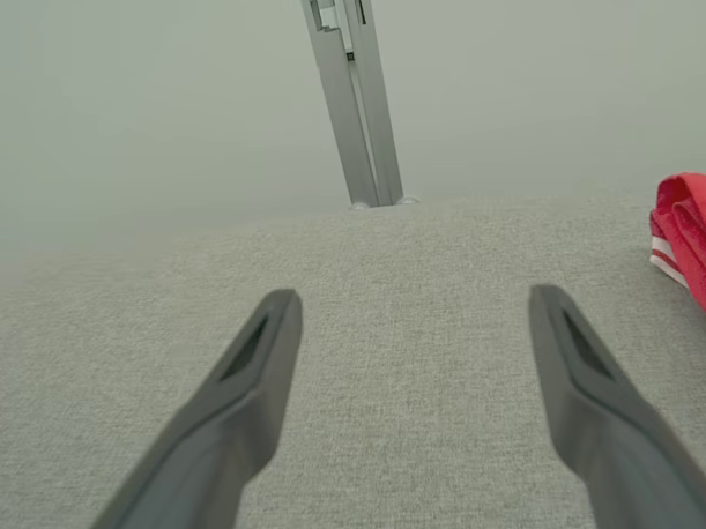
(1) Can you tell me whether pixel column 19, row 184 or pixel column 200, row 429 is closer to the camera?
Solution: pixel column 200, row 429
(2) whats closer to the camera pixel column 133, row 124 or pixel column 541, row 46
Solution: pixel column 541, row 46
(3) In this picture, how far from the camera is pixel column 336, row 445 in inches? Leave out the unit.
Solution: 9.8
